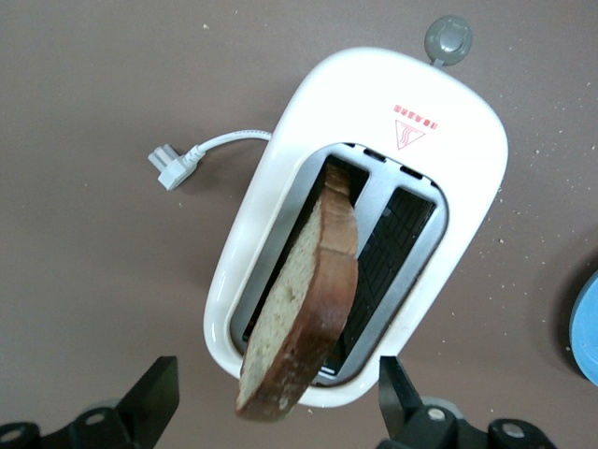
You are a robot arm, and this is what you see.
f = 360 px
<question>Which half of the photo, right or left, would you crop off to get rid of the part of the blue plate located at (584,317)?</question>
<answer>right</answer>
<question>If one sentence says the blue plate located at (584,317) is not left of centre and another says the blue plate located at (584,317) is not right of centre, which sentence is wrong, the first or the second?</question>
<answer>the second</answer>
